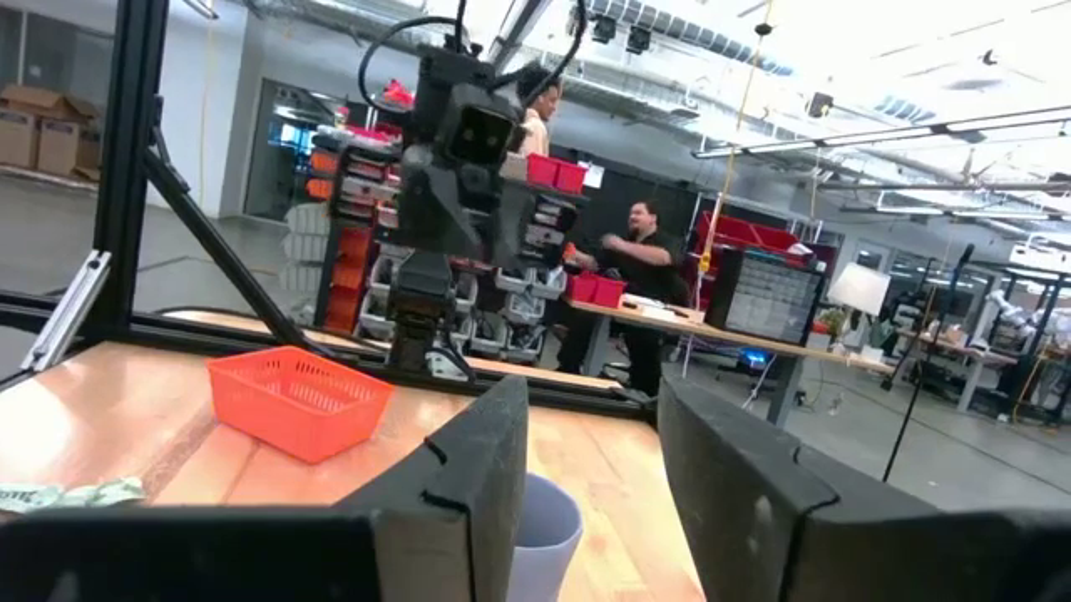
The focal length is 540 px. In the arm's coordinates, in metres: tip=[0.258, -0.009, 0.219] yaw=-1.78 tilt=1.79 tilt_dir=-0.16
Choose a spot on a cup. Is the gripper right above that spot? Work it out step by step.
Cup: pixel (546, 520)
Going straight down, the gripper lands: below the picture
Error right in the picture: about 0.027 m
Error up in the picture: about 0.219 m
Picture right, in the arm's axes = (cos(yaw), sin(yaw)) = (cos(-1.78), sin(-1.78)) = (-0.208, -0.978)
Picture up, in the arm's axes = (-sin(yaw), cos(yaw)) = (0.978, -0.208)
Move = error right * picture right + error up * picture up = 0.027 * (-0.208, -0.978) + 0.219 * (0.978, -0.208) = (0.209, -0.072) m
Target = tip + move = (0.258, -0.009) + (0.209, -0.072) = (0.467, -0.081) m
Length of the move = sqrt(0.209^2 + (-0.072)^2) = 0.221 m
Lined up (within 0.02 m)? 0.221 >= 0.02, so no
